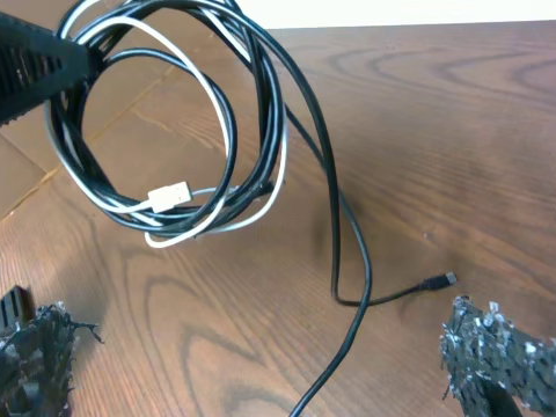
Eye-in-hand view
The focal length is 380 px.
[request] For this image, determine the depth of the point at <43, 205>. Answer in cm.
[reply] About 80.0 cm.
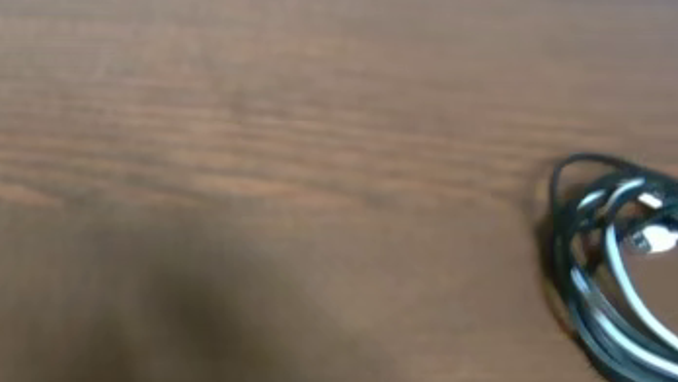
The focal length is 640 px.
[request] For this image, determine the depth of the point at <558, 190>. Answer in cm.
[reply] About 39.7 cm.
